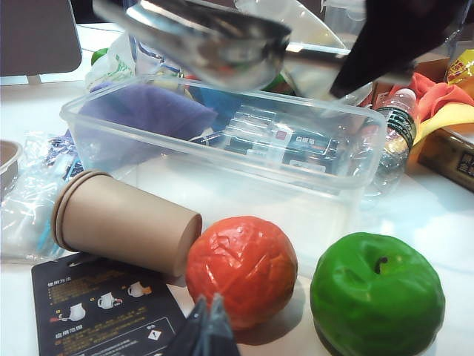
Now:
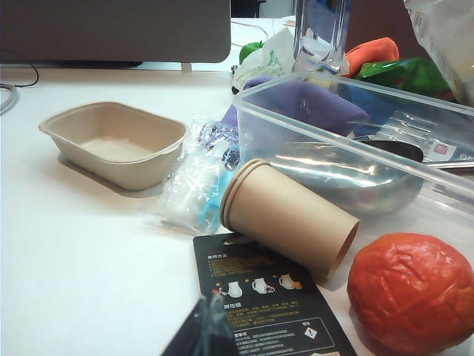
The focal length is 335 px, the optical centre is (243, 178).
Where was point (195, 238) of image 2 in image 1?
[34, 267]
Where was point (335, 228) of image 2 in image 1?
[170, 226]
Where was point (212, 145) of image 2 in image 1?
[51, 162]
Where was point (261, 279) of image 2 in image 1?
[108, 294]
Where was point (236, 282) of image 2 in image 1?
[80, 304]
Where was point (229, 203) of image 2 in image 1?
[60, 222]
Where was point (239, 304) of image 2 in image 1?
[80, 326]
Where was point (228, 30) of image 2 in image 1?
[74, 36]
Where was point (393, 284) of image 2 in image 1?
[215, 268]
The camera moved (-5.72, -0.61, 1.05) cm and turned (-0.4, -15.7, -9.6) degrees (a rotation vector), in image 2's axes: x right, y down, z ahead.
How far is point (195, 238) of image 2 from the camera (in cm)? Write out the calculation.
In image 1: (34, 267)
Lens distortion: small
With the camera's turn undone = (34, 267) rotated by (0.4, 15.7, 9.6) degrees = (135, 229)
Shift in x = 135 - 195 = -60 px
Pixels from centre = 135 - 243 = -108 px
Depth = (focal length * move right - pixels from centre * move ahead) / shift = (335 * (-5.72) - (-108) * 1.05) / (-60) = (-1916.2 - (-113.4)) / (-60) = -1802.8 / (-60) = 30.0 cm
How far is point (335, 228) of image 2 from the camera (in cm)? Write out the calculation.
In image 1: (170, 226)
Lens distortion: small
With the camera's turn undone = (170, 226) rotated by (0.4, 15.7, 9.6) degrees = (256, 218)
Shift in x = 256 - 335 = -79 px
Pixels from centre = 256 - 243 = 13 px
Depth = (focal length * move right - pixels from centre * move ahead) / shift = (335 * (-5.72) - 13 * 1.05) / (-79) = (-1916.2 - 13.65) / (-79) = -1929.85 / (-79) = 24.4 cm
